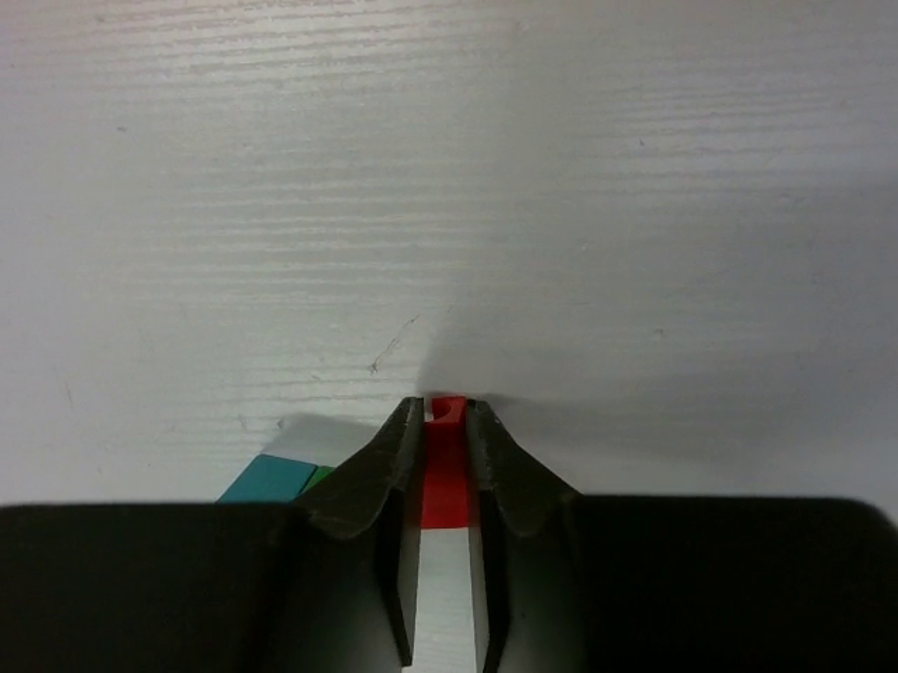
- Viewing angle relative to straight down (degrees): 20
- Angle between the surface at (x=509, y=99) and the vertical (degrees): 90
